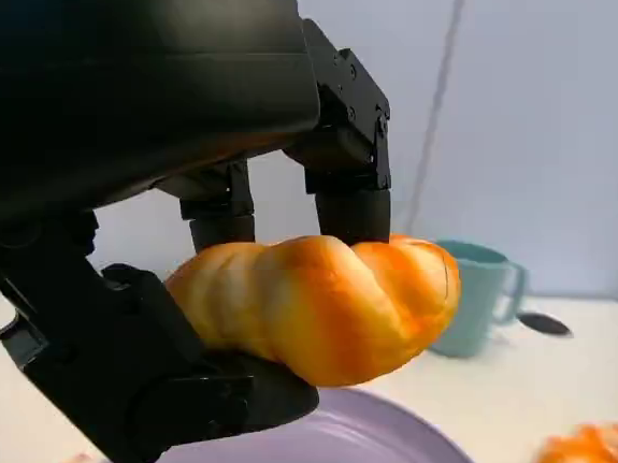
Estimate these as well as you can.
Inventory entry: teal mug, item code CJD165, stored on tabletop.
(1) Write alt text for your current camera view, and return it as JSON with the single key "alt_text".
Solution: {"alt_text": "A black robot gripper holds a golden bread roll above a lilac plate, with a blurred teal mug behind it."}
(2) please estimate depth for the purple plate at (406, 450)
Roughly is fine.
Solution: 25 cm
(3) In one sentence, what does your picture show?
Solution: It shows a black robotic gripper holding a piece of golden, twisted-looking bread over a purple plate, with a teal mug in the background.
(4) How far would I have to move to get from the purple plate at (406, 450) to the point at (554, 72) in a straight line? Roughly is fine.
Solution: 42 cm
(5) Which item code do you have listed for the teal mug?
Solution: The teal mug's item code is CJD165.
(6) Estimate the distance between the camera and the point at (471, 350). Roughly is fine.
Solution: 38 cm
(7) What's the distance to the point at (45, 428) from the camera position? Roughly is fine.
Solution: 25 cm
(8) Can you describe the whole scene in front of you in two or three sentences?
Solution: My black gripper is holding a golden-brown, bread-like item above a light purple plate on a pale surface. Behind it stands a blurry teal mug with a dark oval object beside it, against a plain light wall. Something orange is partly visible at the lower right.
